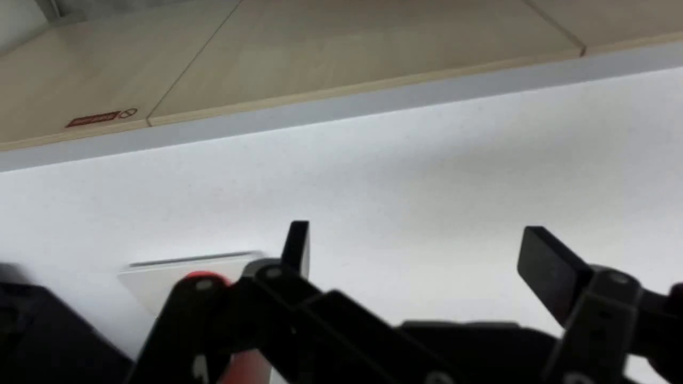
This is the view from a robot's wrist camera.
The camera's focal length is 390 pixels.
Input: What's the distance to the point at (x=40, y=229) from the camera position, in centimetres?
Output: Roughly 46.4cm.
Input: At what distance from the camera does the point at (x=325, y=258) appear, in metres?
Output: The depth is 0.480m.
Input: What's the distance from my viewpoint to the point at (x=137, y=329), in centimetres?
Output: That's 61.7cm.
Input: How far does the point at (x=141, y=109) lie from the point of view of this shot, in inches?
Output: Roughly 19.6in.
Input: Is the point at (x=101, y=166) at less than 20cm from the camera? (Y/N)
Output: N
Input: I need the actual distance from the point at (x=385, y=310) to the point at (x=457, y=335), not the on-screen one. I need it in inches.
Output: Roughly 18.9in in a straight line.
